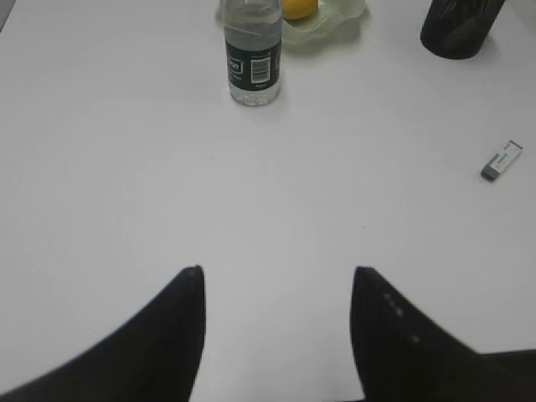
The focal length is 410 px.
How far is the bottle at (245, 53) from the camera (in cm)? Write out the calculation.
Actual size ≈ 5.6 cm
Edges: (226, 53), (280, 53)
Apparent size = 280 − 226 = 54 px
Depth = focal length × actual size ÷ apparent size = 410 × 5.6 ÷ 54 = 42.5 cm
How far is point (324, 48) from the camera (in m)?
0.53
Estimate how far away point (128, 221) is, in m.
0.38
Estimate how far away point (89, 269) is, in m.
0.35
